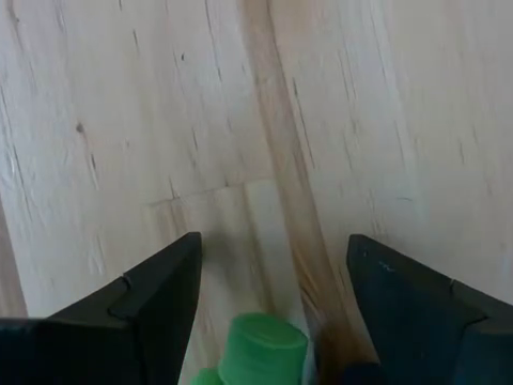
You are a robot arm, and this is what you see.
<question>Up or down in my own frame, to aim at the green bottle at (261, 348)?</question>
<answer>down</answer>
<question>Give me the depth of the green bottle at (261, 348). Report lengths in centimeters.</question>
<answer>9.5 cm</answer>
